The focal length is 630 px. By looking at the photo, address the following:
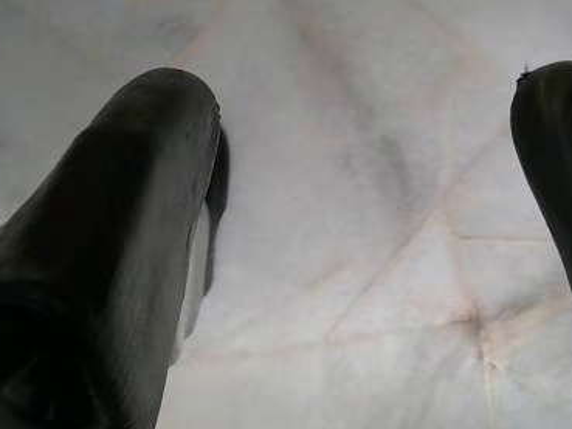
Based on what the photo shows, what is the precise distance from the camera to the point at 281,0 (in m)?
0.588

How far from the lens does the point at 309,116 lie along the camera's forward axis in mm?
611

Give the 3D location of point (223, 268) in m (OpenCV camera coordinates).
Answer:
(-0.061, 0.053, 0.640)

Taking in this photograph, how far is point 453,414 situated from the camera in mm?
679

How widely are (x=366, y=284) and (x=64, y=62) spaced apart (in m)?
0.368

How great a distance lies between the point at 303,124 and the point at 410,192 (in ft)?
0.422

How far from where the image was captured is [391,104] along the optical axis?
61.0 centimetres

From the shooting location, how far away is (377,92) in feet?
1.994

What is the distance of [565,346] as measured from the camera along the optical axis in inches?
26.30

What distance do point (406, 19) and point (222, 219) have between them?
268 mm

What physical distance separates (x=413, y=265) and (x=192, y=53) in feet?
1.005

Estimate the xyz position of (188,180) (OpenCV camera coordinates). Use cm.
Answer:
(-1.4, -0.5, 8.8)

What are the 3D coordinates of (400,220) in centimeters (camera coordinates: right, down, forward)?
(11.7, 0.5, 63.5)

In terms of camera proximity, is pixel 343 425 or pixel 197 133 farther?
pixel 343 425

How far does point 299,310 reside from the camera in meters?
0.651

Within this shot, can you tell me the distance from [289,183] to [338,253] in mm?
88

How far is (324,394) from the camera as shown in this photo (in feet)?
2.199

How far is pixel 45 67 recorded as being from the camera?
602 mm

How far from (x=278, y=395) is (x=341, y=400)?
6.7cm
